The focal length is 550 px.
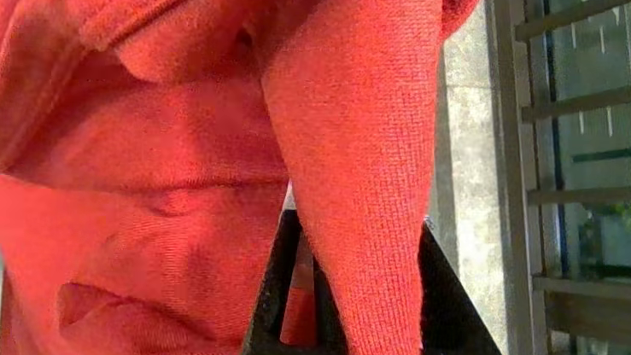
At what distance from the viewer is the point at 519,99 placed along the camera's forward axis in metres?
0.86

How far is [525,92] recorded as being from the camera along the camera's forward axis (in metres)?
0.85

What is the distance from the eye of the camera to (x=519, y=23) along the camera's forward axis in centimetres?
86.3

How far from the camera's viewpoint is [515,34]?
0.87 metres

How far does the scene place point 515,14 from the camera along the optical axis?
0.88 m
